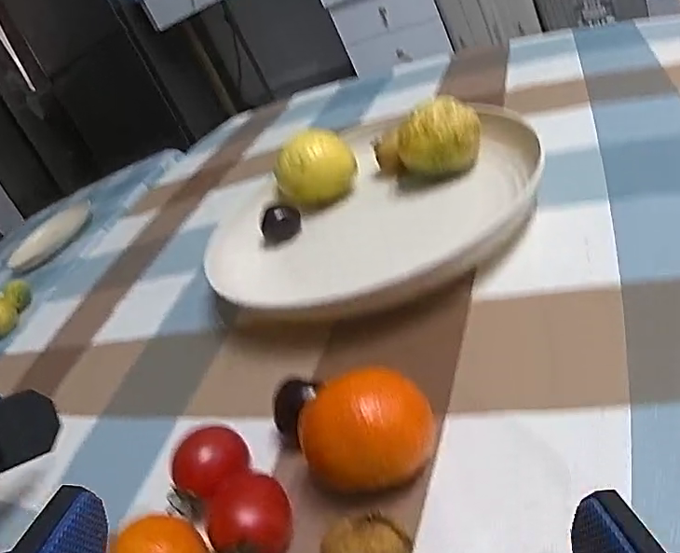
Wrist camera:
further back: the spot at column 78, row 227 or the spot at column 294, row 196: the spot at column 78, row 227
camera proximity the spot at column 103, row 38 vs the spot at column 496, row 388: the spot at column 496, row 388
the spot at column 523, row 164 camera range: 12.0 inches
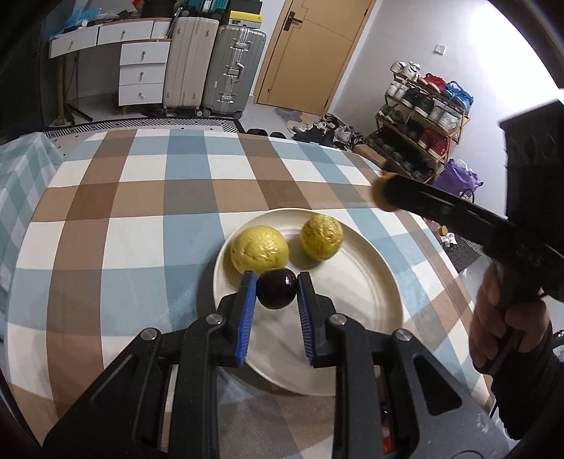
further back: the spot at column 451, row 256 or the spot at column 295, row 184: the spot at column 451, row 256
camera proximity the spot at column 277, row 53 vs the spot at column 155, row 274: the spot at column 155, row 274
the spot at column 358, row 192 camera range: 15.5 inches
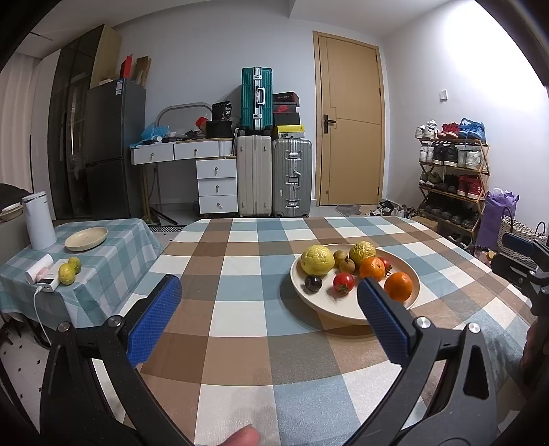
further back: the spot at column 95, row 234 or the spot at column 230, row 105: the spot at column 230, row 105
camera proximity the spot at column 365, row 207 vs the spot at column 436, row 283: the spot at column 436, row 283
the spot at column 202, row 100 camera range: 78.7 inches
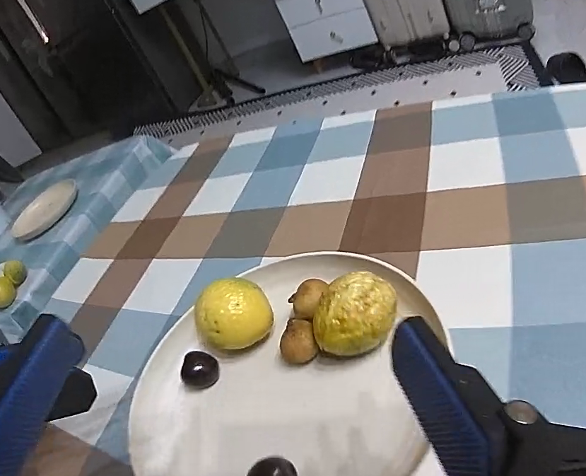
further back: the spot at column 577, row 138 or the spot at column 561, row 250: the spot at column 577, row 138
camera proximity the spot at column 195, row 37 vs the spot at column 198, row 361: the spot at column 198, row 361
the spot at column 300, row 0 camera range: 62.0 inches
